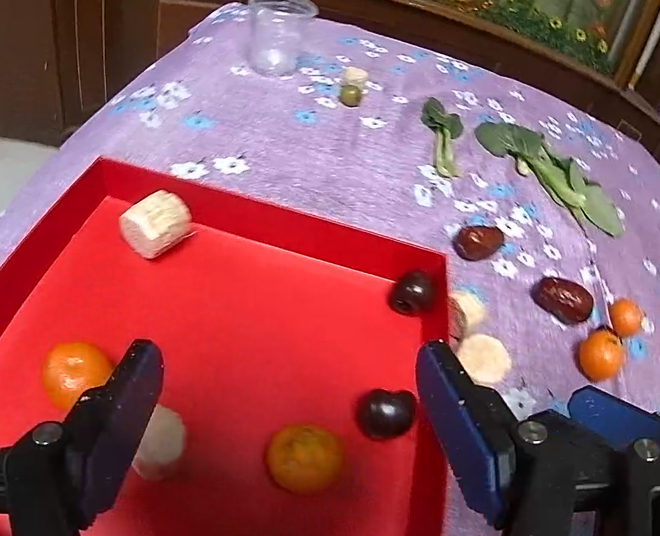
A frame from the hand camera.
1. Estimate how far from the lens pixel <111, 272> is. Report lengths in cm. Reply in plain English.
The estimated depth of pixel <111, 272> from the camera is 22.5 centimetres.
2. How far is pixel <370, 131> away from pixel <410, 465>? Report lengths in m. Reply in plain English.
Between pixel <370, 131> and pixel <410, 465>, the distance is 0.313 metres.
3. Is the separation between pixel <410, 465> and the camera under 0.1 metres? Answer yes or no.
no
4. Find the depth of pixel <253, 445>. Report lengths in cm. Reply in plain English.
The camera sees pixel <253, 445> at a depth of 18.5 centimetres.
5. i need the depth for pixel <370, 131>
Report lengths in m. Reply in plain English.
The distance between the lens and pixel <370, 131> is 0.406 metres.
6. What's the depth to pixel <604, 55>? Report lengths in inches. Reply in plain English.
Seen from the camera, pixel <604, 55> lies at a depth of 46.2 inches.
